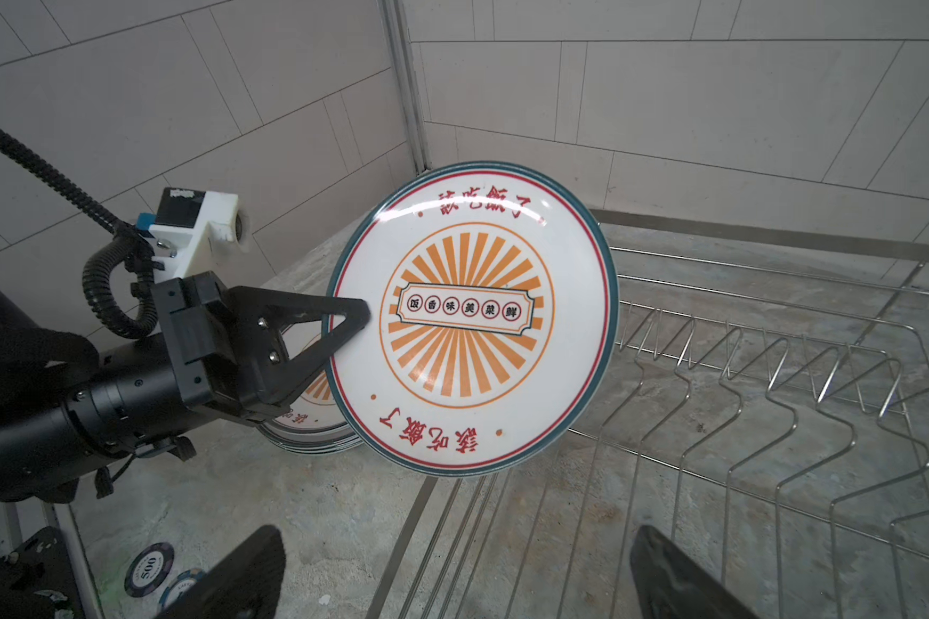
how much up/down does the arm need to go, in the gripper frame, to face the red-character plate at (478,267) straight on
2.5 cm up
distance gripper fingertips→the dish rack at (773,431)?
About 36.1 cm
How far ahead of the fingertips, in the direction they point, is the red-character plate at (478,267)?
About 15.8 cm
What's the left-right separation from the fingertips to the red-character plate at (478,267)?
2.2 cm to the right
